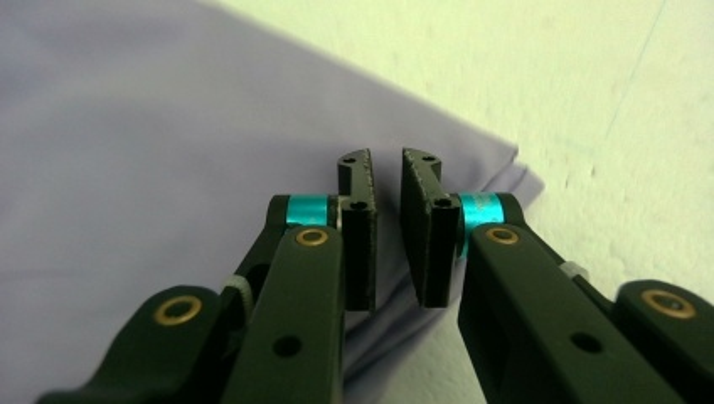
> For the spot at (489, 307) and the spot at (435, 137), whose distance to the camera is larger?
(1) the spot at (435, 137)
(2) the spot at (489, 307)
(1) the spot at (435, 137)
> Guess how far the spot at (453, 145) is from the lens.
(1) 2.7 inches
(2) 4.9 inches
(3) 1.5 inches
(2) 4.9 inches
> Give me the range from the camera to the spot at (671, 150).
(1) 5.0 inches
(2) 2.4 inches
(1) 5.0 inches
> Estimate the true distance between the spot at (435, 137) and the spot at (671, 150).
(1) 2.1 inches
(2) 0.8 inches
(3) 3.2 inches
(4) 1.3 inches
(3) 3.2 inches
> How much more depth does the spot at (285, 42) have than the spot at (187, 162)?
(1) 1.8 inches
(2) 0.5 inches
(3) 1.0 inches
(3) 1.0 inches
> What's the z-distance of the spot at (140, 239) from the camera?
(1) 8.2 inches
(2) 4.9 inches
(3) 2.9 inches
(2) 4.9 inches
